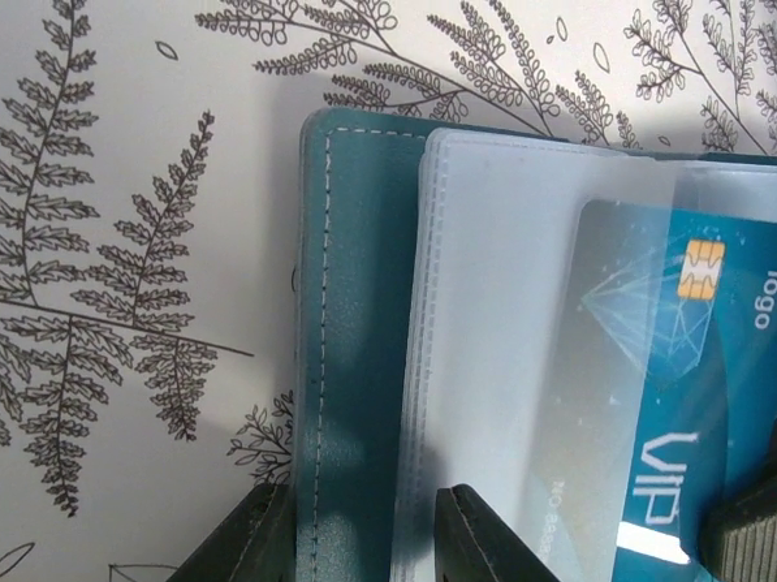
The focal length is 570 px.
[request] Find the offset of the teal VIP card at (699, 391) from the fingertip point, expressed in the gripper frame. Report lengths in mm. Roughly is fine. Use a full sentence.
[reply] The move that takes the tool tip to the teal VIP card at (699, 391), in its own frame, is 67 millimetres right, 9 millimetres up and 24 millimetres forward.
